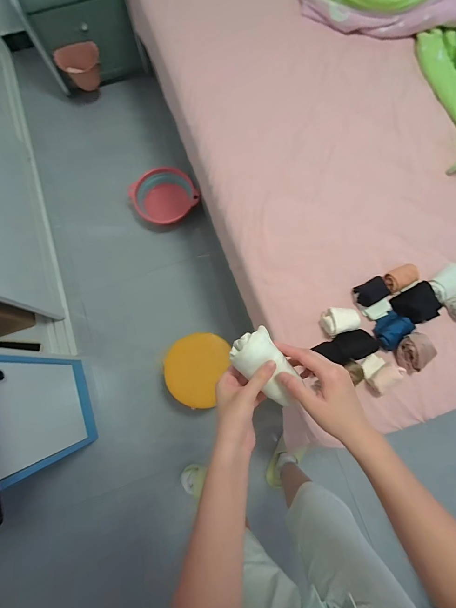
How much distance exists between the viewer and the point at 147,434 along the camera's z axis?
4.706 ft

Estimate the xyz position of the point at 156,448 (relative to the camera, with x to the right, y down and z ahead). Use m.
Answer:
(-0.350, 0.707, 1.439)

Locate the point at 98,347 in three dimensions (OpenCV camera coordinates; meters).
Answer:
(-0.585, 0.196, 1.326)

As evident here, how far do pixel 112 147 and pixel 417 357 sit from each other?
1.639 metres

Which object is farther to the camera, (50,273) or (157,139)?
(157,139)

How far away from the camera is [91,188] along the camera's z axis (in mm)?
1494

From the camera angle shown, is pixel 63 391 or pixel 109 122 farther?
pixel 109 122

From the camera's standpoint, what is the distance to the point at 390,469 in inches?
12.73

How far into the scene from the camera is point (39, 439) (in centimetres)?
86.1

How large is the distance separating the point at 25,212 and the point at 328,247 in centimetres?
128.3

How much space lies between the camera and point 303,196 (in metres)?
0.788

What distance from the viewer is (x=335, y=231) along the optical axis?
30.04 inches

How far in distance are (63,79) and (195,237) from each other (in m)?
0.929

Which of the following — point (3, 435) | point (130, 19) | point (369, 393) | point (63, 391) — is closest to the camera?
point (369, 393)

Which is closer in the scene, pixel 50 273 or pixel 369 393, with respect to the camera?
pixel 369 393

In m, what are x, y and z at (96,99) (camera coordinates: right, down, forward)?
(-0.684, -1.061, 1.529)

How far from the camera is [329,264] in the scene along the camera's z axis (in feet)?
2.418

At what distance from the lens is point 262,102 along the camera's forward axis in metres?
0.859

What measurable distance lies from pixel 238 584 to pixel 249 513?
86.0 cm

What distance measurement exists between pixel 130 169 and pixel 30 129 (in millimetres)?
484

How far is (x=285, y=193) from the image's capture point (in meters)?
0.785

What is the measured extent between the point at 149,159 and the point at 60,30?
58.0 centimetres

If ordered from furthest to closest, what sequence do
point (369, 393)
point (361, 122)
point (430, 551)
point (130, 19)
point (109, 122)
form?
1. point (109, 122)
2. point (130, 19)
3. point (361, 122)
4. point (369, 393)
5. point (430, 551)
